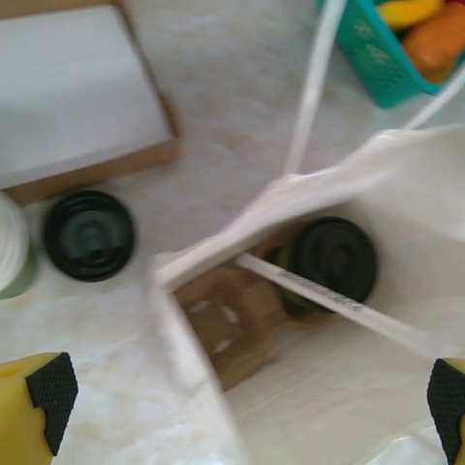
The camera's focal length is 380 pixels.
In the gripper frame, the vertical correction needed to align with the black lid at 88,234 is 9.7 centimeters down.
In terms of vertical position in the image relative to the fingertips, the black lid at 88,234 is further up.
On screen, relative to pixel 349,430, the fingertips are higher.
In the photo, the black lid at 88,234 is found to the left of the gripper.
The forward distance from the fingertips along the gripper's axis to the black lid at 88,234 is 27.8 centimeters.
